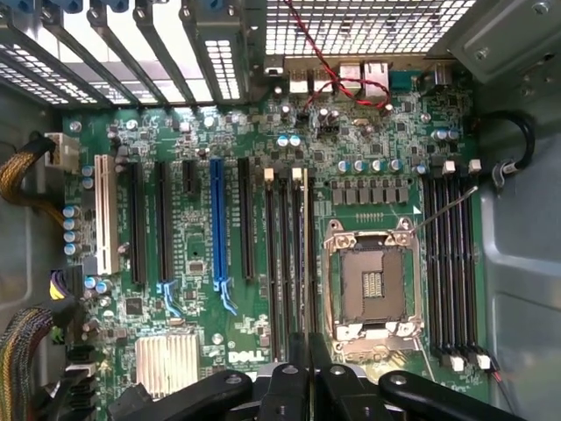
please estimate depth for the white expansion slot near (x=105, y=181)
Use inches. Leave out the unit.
9.7
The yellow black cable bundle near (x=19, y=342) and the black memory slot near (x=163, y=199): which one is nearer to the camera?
yellow black cable bundle
